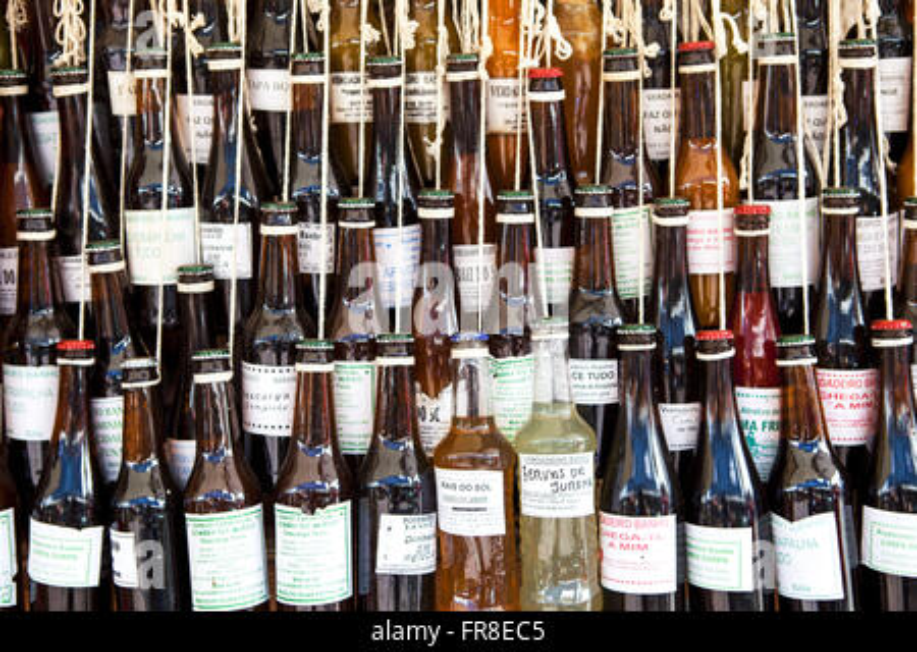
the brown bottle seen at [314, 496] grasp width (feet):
0.2
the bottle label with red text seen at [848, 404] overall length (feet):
0.2
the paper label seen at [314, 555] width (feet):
0.2
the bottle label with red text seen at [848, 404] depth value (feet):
4.9
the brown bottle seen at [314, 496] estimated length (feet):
0.7
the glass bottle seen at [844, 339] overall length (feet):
0.8
